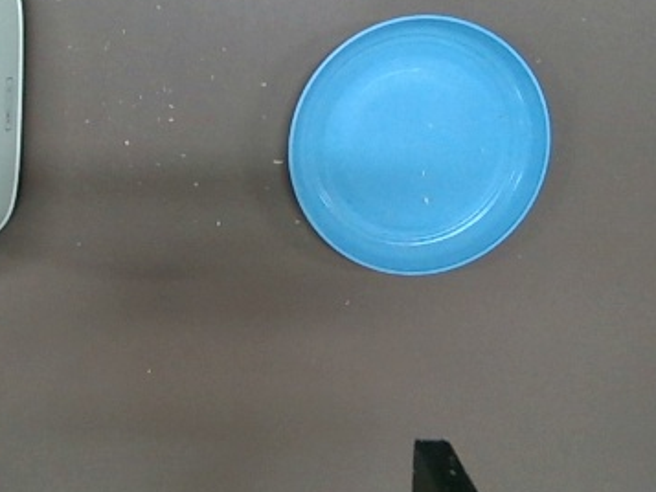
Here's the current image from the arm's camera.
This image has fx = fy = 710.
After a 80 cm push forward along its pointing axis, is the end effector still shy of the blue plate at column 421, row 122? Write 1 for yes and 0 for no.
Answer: 0
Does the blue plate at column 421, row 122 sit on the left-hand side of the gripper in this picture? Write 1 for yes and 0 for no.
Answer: 0
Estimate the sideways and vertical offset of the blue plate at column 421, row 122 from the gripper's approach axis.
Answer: right by 14.1 cm, up by 7.7 cm
